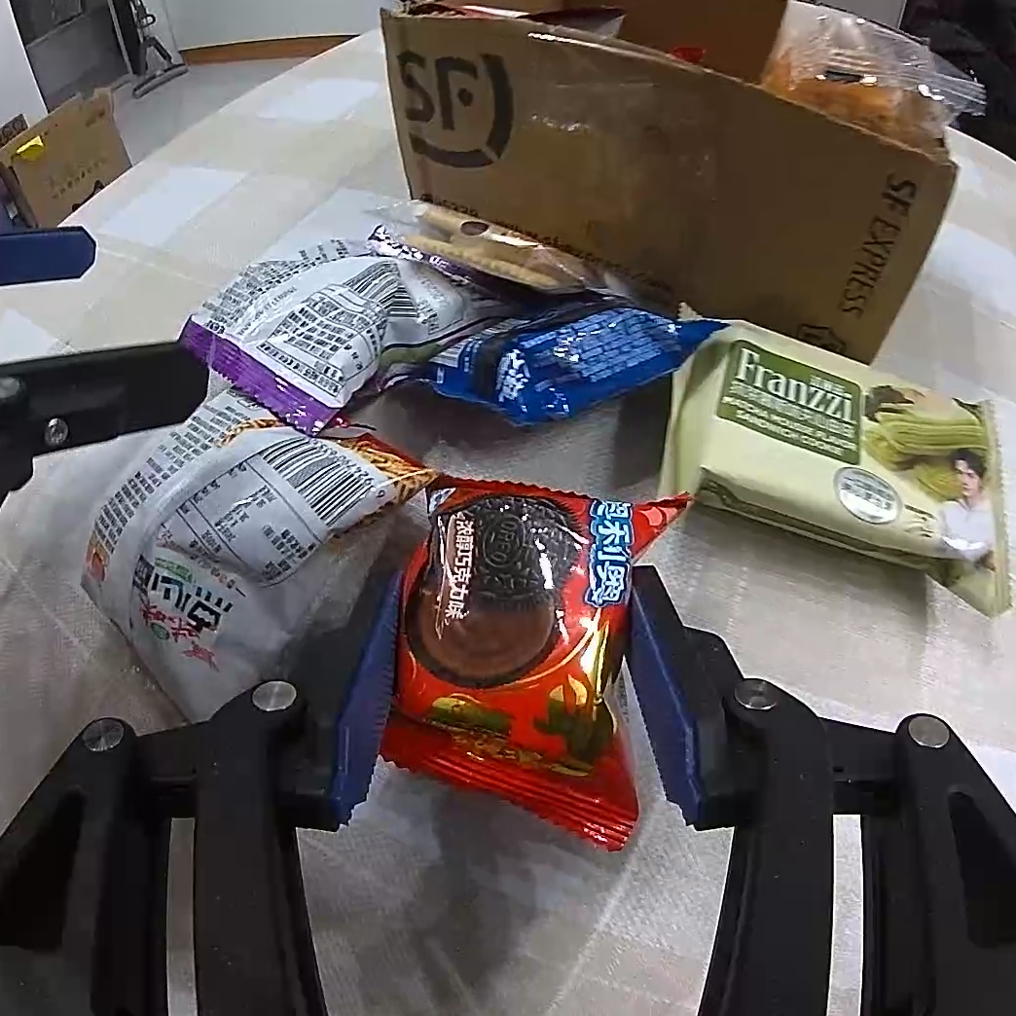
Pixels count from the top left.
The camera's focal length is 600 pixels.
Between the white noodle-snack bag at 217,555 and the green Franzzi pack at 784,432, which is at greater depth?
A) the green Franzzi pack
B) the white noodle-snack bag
A

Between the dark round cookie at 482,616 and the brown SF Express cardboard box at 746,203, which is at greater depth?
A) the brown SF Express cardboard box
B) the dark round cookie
A

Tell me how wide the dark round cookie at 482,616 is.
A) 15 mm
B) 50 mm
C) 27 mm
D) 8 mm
C

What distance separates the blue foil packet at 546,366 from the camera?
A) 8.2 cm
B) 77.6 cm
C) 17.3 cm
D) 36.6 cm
C

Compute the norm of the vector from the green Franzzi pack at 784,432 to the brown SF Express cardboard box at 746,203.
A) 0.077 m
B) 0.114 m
A

